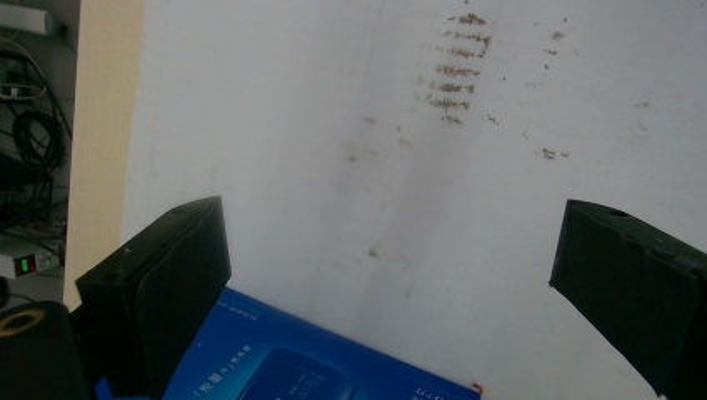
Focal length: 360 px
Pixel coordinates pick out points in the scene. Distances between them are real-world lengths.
Could you work out the distance between the spot at <237, 350> and the spot at <250, 337>? A rough figure will do. Answer: approximately 18 millimetres
Which is at less depth: the spot at <354, 200> or the spot at <82, 95>? Answer: the spot at <354, 200>
Now determine: the spot at <237, 350> or the spot at <167, 179>, which is farther from the camera? Answer: the spot at <167, 179>
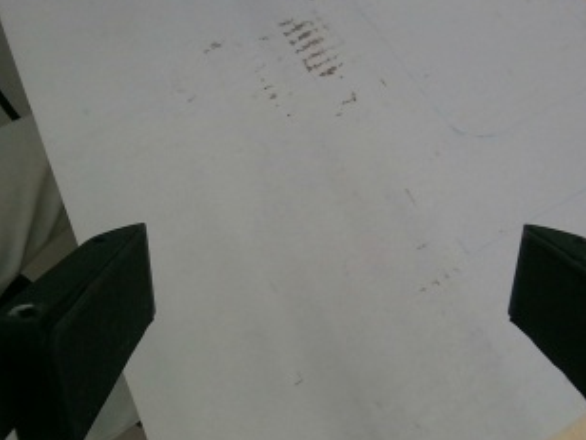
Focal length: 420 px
Could you work out the distance between the spot at <341, 155> and the spot at <278, 334>? A rough figure will do. Answer: approximately 145 millimetres
Now determine: the spot at <575, 286> or the spot at <229, 202>, which is farther from the camera? Answer: the spot at <229, 202>
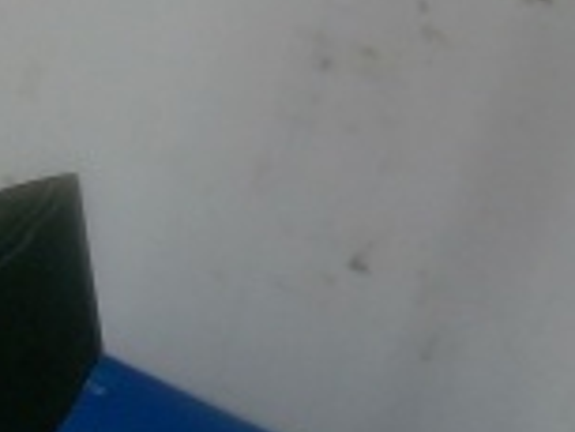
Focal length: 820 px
Could you work out the distance between the spot at <249, 16> and the spot at <133, 351>? A rough figure will do. Answer: approximately 146 millimetres
